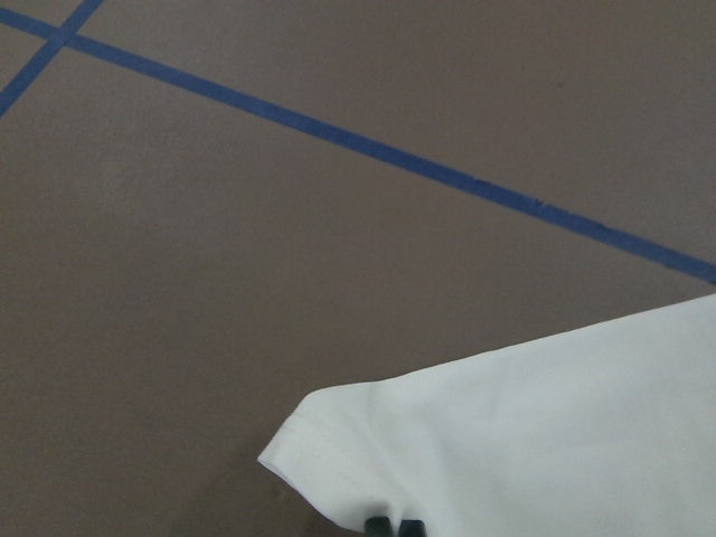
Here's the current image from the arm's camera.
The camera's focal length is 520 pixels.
Question: i need the depth for the spot at column 367, row 48
(in cm)
Answer: 28.6 centimetres

Question: How far away does the spot at column 658, row 218 sit from the point where this was shot? (in cm)
Answer: 25.1 centimetres

Question: The spot at column 203, row 53 — depth? (in cm)
Answer: 28.0 centimetres

